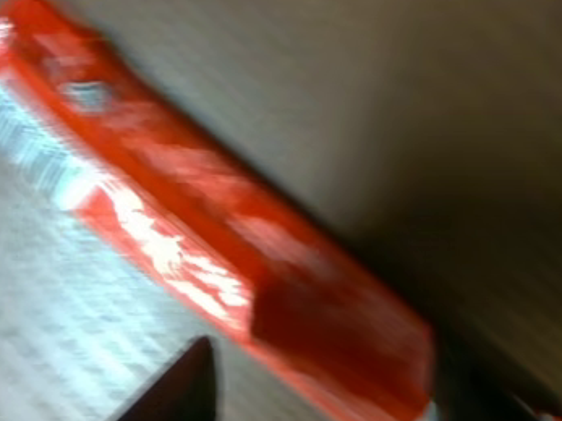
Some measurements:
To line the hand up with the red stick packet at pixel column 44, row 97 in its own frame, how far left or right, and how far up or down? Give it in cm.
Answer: Left 5.5cm / up 4.3cm.
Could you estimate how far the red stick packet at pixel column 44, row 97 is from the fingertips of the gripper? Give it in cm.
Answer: Roughly 7.7cm.
